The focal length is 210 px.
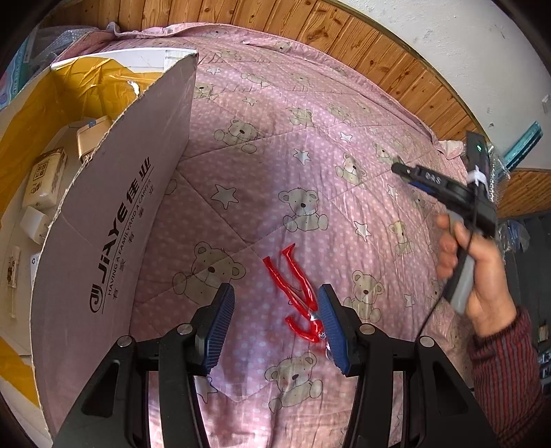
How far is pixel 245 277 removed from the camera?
19.0cm

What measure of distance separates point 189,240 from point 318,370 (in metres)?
0.179

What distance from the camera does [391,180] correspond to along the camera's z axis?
0.340 metres

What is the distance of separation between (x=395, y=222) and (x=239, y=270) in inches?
9.91

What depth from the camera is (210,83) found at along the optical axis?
28.4 centimetres

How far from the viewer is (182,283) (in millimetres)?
170

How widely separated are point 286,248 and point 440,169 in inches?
24.79

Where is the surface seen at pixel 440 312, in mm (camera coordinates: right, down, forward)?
(287, 136, 266)

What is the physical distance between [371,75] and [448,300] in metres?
0.611

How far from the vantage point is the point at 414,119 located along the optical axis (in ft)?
1.741

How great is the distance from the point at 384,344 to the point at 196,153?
250 mm

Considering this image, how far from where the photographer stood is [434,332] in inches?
9.64

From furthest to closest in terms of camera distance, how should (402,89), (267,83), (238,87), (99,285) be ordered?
(402,89), (267,83), (238,87), (99,285)

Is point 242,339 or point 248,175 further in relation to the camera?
point 248,175

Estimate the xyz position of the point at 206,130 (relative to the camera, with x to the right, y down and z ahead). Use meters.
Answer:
(-0.090, -0.134, 0.243)

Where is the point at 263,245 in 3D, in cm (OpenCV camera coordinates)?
(-1.1, 1.2, 20.9)

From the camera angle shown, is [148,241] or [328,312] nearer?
[328,312]

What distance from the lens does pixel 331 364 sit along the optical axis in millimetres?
181

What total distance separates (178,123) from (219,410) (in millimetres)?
258

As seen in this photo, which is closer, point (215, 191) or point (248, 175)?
point (215, 191)

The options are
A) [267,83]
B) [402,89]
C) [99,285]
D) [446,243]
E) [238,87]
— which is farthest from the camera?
[402,89]

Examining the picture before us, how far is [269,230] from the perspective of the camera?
0.713 ft

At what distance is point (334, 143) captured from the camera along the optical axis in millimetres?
318
